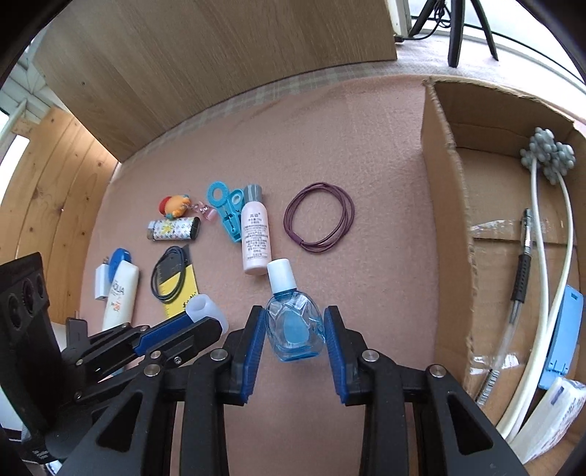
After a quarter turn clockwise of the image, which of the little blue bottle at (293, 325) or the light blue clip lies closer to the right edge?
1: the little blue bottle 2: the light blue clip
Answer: 2: the light blue clip
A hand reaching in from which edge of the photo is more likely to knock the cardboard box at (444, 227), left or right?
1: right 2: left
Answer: 1: right
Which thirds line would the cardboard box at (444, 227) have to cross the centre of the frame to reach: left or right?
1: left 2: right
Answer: 1: left
